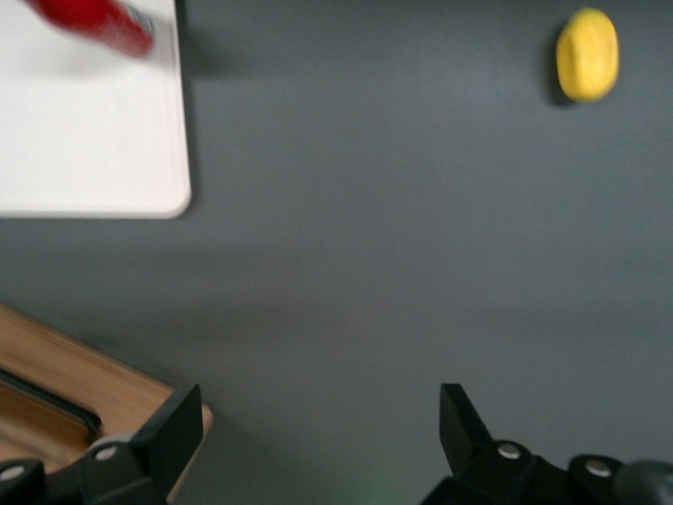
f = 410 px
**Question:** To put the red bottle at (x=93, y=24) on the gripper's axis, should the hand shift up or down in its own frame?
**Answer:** Up.

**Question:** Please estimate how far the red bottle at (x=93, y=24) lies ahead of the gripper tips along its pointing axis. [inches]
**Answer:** About 8.4 inches.

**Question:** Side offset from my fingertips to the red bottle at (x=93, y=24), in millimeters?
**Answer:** Left by 201 millimeters.

